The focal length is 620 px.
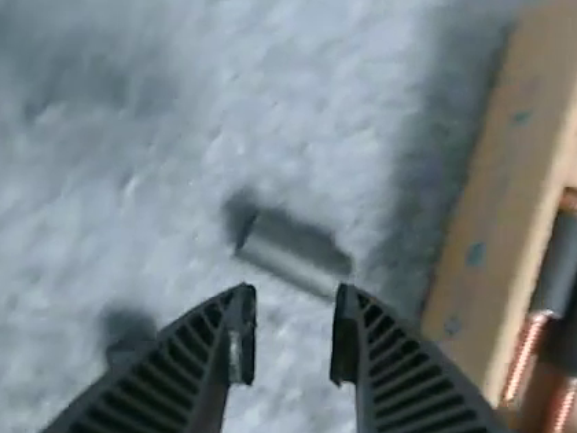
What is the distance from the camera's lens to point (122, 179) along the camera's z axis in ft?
0.631

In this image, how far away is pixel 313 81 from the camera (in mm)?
206

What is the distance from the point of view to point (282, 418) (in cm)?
20.1

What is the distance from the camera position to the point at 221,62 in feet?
0.654

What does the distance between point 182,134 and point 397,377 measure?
11.9 centimetres

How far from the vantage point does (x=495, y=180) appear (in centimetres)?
19.3

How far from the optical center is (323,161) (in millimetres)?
205

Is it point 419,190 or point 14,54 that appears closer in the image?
point 14,54

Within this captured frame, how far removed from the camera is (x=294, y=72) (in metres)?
0.204

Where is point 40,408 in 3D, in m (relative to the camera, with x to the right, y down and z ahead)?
(-0.073, 0.056, 0.187)

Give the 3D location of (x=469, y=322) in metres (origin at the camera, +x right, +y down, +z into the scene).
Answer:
(0.052, 0.030, 0.179)

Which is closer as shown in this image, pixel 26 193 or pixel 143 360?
pixel 143 360

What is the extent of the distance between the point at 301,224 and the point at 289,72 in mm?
51

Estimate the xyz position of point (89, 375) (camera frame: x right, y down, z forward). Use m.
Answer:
(-0.059, 0.048, 0.190)

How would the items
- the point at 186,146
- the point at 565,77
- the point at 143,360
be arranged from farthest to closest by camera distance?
the point at 186,146 → the point at 565,77 → the point at 143,360

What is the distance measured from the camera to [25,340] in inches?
7.34

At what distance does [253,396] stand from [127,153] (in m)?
0.086

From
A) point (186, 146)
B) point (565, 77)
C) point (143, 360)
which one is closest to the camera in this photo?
point (143, 360)

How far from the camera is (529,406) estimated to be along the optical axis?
215mm

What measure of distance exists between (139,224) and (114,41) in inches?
2.27

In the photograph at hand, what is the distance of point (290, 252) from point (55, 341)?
0.244ft

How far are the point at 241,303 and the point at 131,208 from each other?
0.094 m
